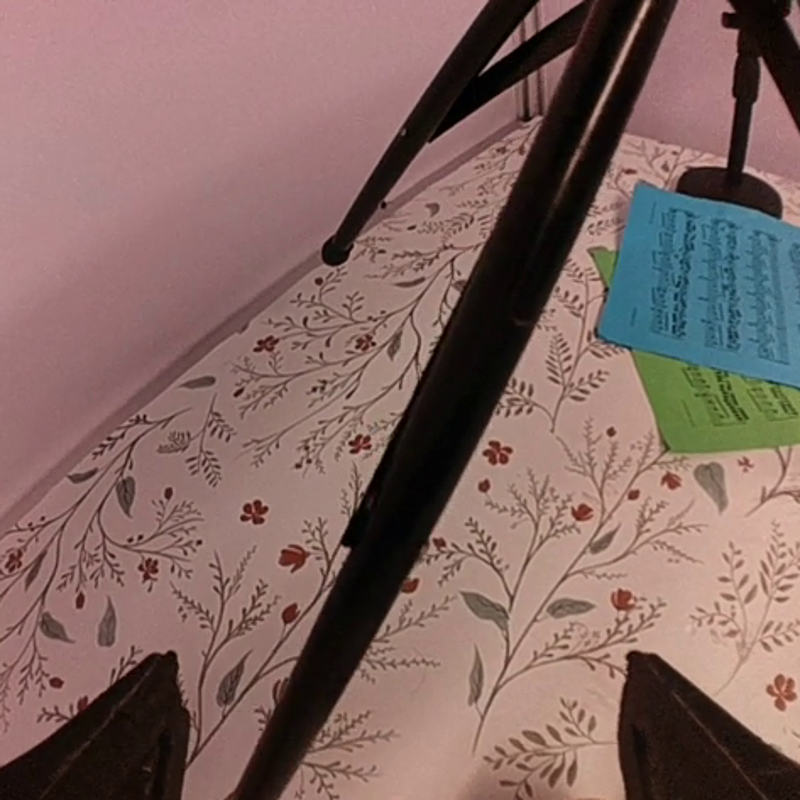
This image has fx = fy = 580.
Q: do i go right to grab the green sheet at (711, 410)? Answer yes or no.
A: yes
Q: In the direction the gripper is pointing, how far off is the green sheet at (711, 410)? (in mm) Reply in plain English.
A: 224 mm more.
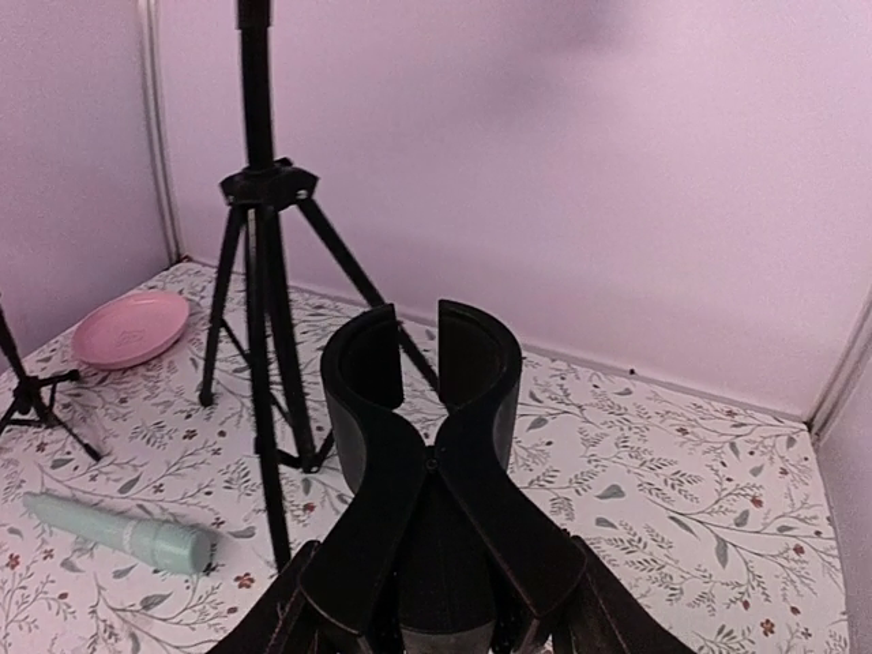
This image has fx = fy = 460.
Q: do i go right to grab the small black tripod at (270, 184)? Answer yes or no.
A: no
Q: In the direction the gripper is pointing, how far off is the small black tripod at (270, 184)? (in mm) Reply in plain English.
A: 208 mm more.
